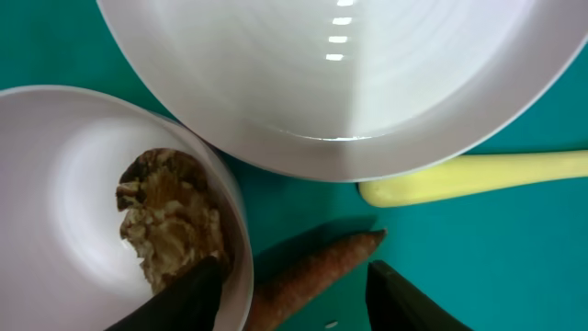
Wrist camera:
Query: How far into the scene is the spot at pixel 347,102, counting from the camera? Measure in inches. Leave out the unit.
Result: 5.1
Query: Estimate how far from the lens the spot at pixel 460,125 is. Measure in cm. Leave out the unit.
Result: 12.0
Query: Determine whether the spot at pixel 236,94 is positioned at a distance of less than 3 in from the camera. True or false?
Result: False.
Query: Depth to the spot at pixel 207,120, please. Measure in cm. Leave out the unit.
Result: 11.8
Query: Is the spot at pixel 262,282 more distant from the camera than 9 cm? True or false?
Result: True.
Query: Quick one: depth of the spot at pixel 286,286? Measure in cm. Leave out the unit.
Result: 13.5
